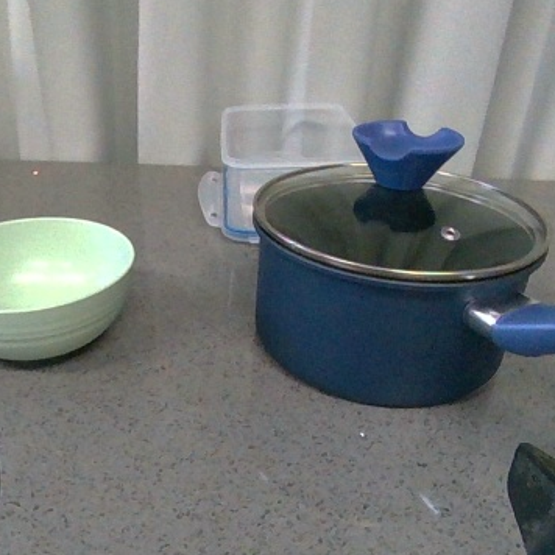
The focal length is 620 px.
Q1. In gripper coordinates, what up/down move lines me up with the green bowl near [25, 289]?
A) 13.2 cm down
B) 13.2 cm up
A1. A

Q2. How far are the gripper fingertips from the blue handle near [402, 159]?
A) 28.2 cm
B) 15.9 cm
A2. A

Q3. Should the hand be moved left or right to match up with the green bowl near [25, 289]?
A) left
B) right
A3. A

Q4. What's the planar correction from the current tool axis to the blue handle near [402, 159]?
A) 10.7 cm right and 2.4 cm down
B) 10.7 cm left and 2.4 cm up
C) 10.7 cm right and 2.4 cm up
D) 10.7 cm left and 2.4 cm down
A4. A

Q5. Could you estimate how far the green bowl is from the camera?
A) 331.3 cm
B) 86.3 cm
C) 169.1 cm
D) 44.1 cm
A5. D

